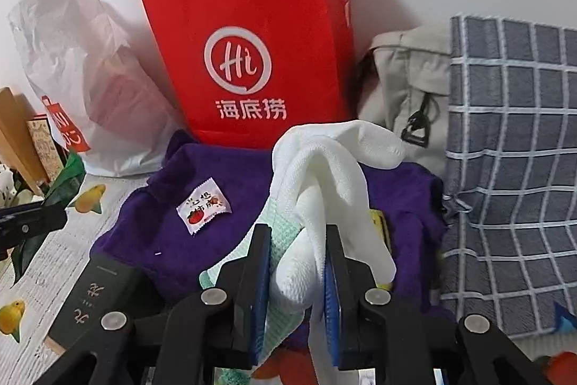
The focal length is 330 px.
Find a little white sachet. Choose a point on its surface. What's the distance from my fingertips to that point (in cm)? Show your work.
Where the fingertips would meet: pixel (297, 240), depth ≈ 12.9 cm
Little white sachet: pixel (203, 206), depth ≈ 39.2 cm
Forward = object depth − fingertip depth = 39.2 − 12.9 = 26.3 cm
Right of the fingertips ≈ -11.6 cm
Down from the fingertips ≈ 3.3 cm
Straight-line distance = √(forward² + right² + down²) = √(26.3² + (-11.6)² + 3.3²) = 28.9 cm
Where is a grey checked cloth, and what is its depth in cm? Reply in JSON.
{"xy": [543, 162], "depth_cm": 25.9}
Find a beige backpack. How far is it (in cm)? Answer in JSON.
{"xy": [406, 87], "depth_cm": 34.0}
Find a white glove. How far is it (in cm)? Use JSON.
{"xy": [321, 172], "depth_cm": 12.8}
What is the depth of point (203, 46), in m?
0.362
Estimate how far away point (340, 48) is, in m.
0.347
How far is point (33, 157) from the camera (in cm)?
77.8
